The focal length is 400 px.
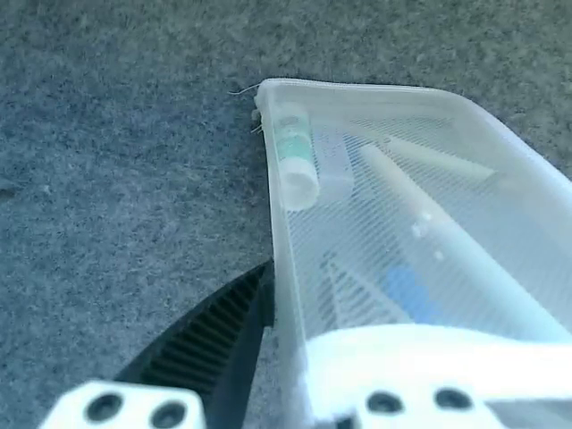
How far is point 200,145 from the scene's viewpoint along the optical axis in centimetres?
25.7

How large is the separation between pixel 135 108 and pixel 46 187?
75mm

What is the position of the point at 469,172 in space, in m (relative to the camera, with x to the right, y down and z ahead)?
(0.105, -0.024, 0.231)

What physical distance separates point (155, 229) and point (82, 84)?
4.21 inches

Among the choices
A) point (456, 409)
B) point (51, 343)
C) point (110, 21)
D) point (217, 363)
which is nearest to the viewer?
point (456, 409)

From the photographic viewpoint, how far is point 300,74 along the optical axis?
0.26 meters

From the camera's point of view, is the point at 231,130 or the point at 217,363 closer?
the point at 217,363

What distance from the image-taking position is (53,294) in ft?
0.82

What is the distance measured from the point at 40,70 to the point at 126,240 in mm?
127

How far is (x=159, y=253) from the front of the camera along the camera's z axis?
25.0 cm

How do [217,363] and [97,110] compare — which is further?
[97,110]

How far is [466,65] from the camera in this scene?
0.849 ft

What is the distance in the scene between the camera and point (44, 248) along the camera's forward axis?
0.827 ft

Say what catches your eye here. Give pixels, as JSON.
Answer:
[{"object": "white pen", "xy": [452, 234]}, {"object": "green-banded glue stick", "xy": [295, 160]}]

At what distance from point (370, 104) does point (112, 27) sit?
0.578ft

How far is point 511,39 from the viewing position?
26.0 cm

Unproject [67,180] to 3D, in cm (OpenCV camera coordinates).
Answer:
(-13.8, -2.2, 25.6)

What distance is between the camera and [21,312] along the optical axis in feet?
0.81
